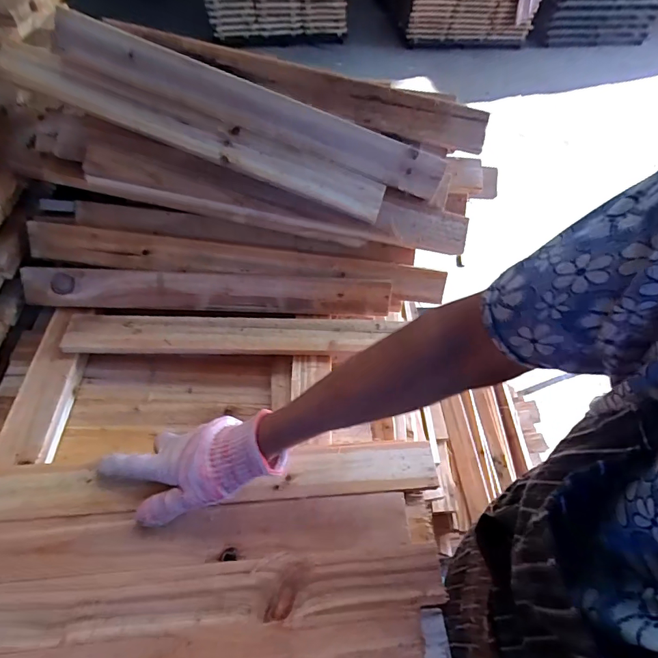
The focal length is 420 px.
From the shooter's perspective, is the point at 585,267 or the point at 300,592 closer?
the point at 585,267

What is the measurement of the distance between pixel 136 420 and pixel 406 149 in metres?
0.486

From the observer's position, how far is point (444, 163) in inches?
21.43

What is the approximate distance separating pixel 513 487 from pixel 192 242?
0.530 m

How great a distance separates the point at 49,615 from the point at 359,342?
1.385 ft

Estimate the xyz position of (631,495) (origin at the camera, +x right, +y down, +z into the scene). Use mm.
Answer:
(159, 87, 221)

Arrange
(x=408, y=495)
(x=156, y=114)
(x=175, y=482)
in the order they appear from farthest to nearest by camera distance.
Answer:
(x=156, y=114), (x=408, y=495), (x=175, y=482)

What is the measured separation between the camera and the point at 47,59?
0.522 m

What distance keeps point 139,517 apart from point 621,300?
0.434m

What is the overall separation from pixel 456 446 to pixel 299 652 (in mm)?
707

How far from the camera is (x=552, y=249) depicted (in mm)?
270

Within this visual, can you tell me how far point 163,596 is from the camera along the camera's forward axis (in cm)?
38.7

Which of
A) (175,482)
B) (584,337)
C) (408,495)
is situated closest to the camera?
(584,337)

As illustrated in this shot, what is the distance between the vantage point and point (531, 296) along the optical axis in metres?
0.272

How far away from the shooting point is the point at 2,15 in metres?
0.541

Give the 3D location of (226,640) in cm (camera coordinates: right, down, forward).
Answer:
(-8.9, 27.1, 37.2)

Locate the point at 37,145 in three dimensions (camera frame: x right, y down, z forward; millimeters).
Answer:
(-387, -244, 562)

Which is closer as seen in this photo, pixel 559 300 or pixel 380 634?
pixel 559 300

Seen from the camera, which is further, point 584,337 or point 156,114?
point 156,114

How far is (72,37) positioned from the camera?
0.489m

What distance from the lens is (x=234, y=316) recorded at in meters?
0.604

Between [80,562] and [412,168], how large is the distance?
1.851 feet

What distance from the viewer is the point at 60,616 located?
37.3cm
